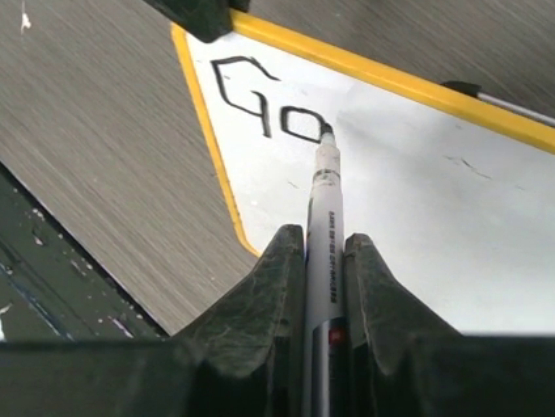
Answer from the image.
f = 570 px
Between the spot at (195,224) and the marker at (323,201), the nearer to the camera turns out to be the marker at (323,201).
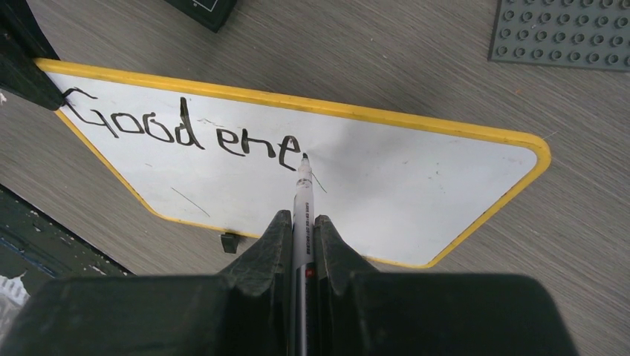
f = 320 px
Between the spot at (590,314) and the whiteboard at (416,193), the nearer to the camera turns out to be the whiteboard at (416,193).
